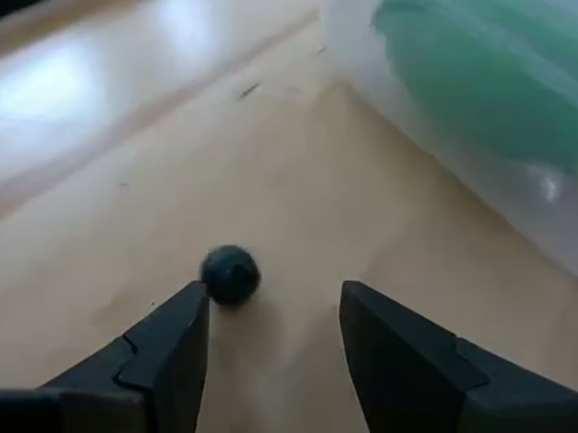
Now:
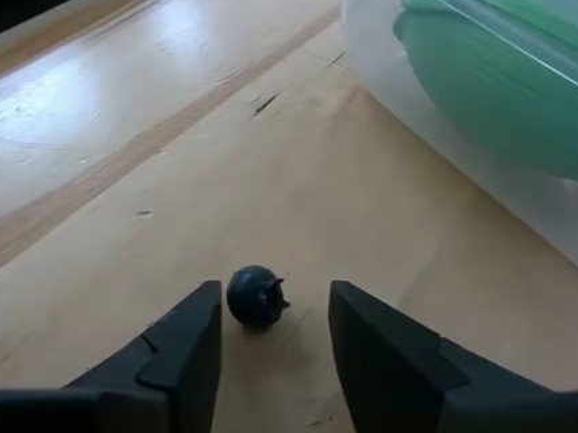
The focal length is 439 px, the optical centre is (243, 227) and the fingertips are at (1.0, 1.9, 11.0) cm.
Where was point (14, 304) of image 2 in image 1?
out of view
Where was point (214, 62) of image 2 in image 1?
[201, 51]
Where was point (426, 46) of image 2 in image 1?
[404, 37]
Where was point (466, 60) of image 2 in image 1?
[440, 50]
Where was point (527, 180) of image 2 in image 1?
[495, 166]
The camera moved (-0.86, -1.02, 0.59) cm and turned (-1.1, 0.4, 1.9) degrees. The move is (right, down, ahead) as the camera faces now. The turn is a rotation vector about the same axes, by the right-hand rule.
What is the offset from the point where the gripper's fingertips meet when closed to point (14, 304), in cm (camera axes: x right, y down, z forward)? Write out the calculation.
Match in image 1: out of view, so can't triangulate
Estimated depth: about 11.6 cm
Right of the camera = (x - centre x) * depth / focal length = (14 - 243) * 11.6 / 439 = -6.1 cm
Down from the camera = (y - centre y) * depth / focal length = (304 - 227) * 11.6 / 439 = 2.0 cm
Offset = (right, down, depth) - fingertips = (-6.1, 2.0, 11.6) - (1.0, 1.9, 11.0) = (-7.1, 0.1, 0.6) cm
If I closed now, would that point be between the fingertips? no
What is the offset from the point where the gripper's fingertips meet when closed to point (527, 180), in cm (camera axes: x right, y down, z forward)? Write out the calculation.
Match in image 1: (495, 166)
Lens distortion: small
With the camera's turn undone = (495, 166) rotated by (1.1, -0.4, -1.9) degrees = (489, 149)
Shift in x = 489 - 527 = -38 px
Pixels from centre = 489 - 243 = 246 px
Depth = (focal length * move right - pixels from centre * move ahead) / shift = (439 * (-0.86) - 246 * 0.59) / (-38) = (-377.54 - 145.14) / (-38) = -522.68 / (-38) = 13.8 cm
Right of the camera = (x - centre x) * depth / focal length = (527 - 243) * 13.8 / 439 = 8.9 cm
Down from the camera = (y - centre y) * depth / focal length = (180 - 227) * 13.8 / 439 = -1.5 cm
Offset = (right, down, depth) - fingertips = (8.9, -1.5, 13.8) - (1.0, 1.9, 11.0) = (7.9, -3.4, 2.8) cm
If I closed now, would that point be between the fingertips? no
